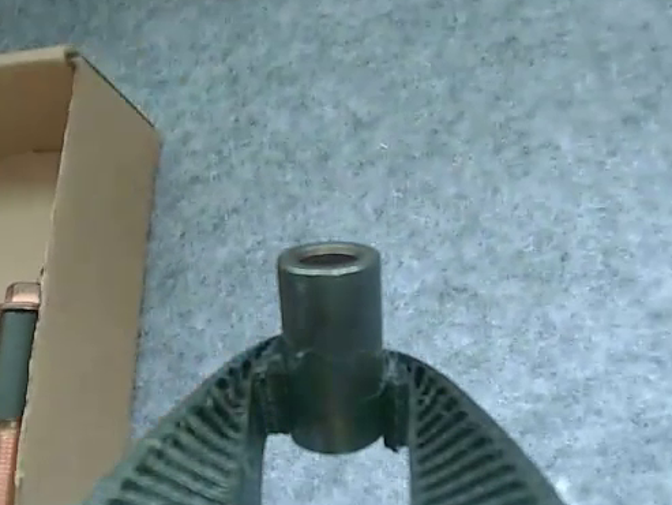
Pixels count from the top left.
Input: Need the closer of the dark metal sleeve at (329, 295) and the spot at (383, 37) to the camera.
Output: The dark metal sleeve at (329, 295).
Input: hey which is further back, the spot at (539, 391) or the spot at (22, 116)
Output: The spot at (22, 116).
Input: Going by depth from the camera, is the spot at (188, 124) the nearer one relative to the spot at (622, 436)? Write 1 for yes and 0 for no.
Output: 0
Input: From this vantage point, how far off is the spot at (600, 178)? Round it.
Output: Roughly 19 cm.
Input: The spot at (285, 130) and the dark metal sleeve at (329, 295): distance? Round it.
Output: Roughly 13 cm.
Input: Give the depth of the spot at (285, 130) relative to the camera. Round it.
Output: Roughly 22 cm.
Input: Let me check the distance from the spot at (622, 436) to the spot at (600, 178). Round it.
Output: Roughly 8 cm.
